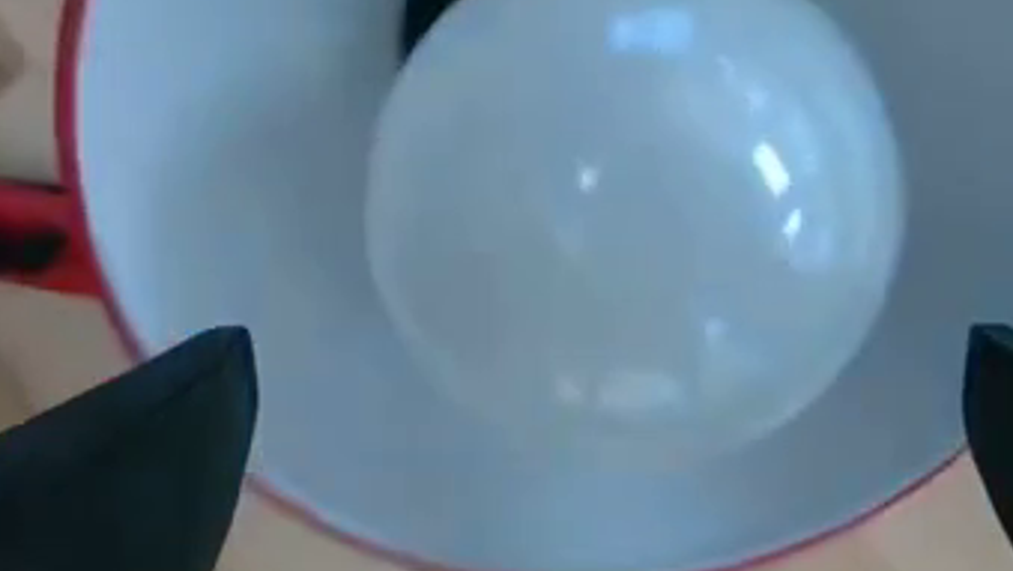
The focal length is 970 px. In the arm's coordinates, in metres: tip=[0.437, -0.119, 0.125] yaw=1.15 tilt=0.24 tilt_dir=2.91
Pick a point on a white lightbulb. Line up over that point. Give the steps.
White lightbulb: pixel (637, 228)
Spot straight below the gripper: (611, 363)
Gap right in the image ~ 0.002 m
Gap up in the image ~ 0.017 m
Image right, in the arm's axes = (cos(yaw), sin(yaw)) = (cos(1.15), sin(1.15)) = (0.408, 0.913)
Image up, in the arm's axes = (-sin(yaw), cos(yaw)) = (-0.913, 0.408)
Move = gap right * image right + gap up * image up = 0.002 * (0.408, 0.913) + 0.017 * (-0.913, 0.408) = (-0.015, 0.009) m
Goal = tip + move = (0.437, -0.119) + (-0.015, 0.009) = (0.422, -0.110) m
Length of the move = sqrt((-0.015)**2 + 0.009**2) = 0.017 m
Already lined up (within 0.02 m)? 0.017 < 0.02, so yes
